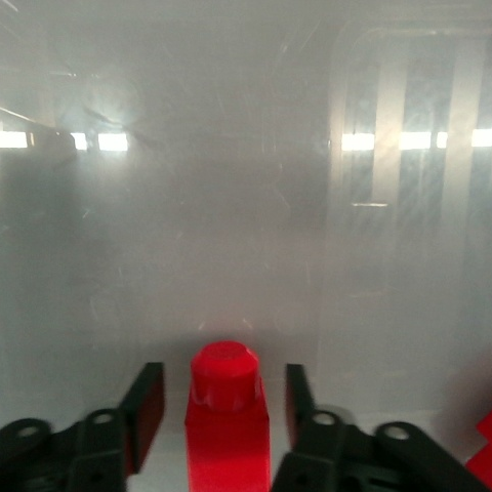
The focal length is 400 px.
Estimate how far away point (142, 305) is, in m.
0.17
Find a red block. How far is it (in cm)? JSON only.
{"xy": [228, 422], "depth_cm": 14.2}
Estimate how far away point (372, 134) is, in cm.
15.7
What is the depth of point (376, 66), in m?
0.15
